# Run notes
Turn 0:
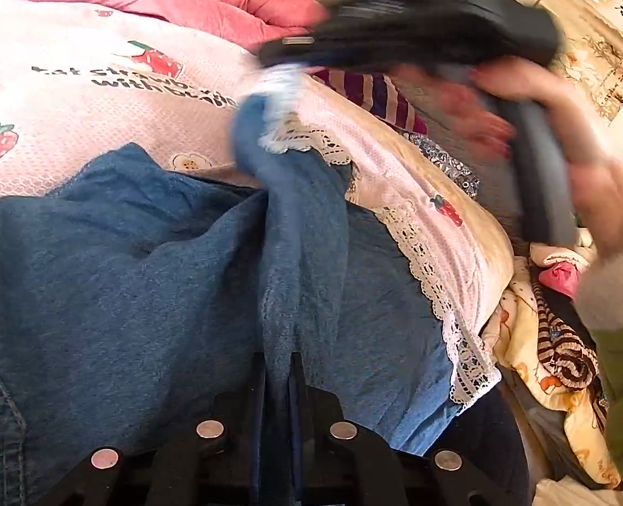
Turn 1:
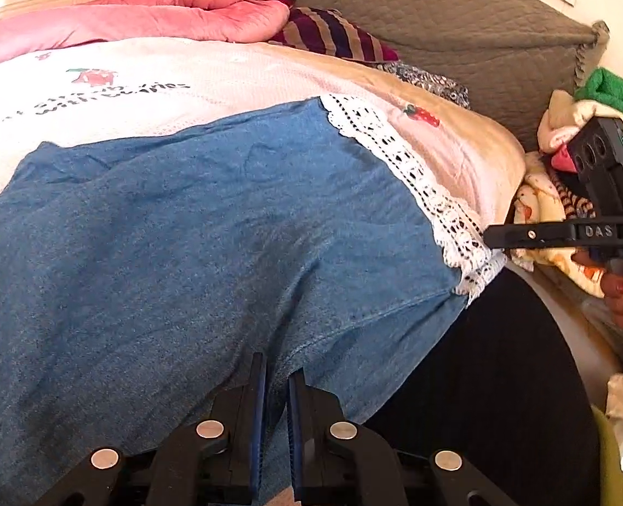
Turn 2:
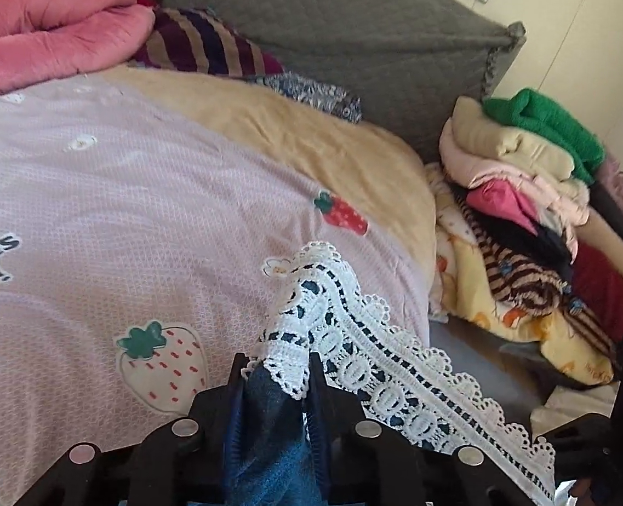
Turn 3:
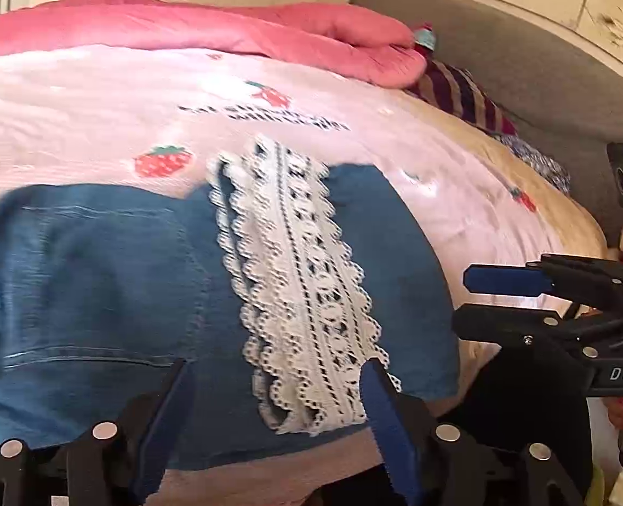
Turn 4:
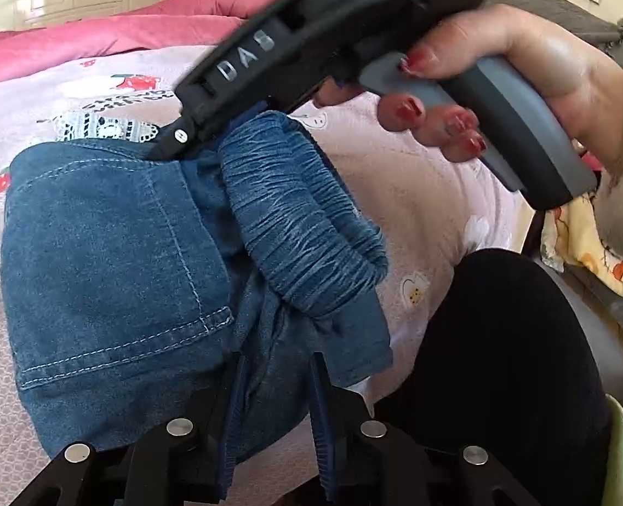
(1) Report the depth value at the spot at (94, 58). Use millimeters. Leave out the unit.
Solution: 524
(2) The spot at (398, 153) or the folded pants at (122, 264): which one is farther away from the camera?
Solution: spot at (398, 153)
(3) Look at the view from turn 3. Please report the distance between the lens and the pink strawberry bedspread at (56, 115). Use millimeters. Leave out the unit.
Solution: 307
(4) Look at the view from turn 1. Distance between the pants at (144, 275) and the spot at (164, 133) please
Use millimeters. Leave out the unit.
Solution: 169
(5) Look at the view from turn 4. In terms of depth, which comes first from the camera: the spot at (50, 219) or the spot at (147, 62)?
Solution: spot at (50, 219)
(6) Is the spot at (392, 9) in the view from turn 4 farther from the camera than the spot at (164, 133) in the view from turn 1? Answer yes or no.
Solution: no
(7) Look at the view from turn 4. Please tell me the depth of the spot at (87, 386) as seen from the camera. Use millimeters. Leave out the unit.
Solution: 86
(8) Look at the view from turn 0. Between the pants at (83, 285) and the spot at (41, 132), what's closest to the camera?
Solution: pants at (83, 285)
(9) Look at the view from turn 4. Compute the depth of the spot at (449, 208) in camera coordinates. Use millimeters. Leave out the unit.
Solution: 290
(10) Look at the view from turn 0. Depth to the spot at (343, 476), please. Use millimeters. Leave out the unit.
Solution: 64
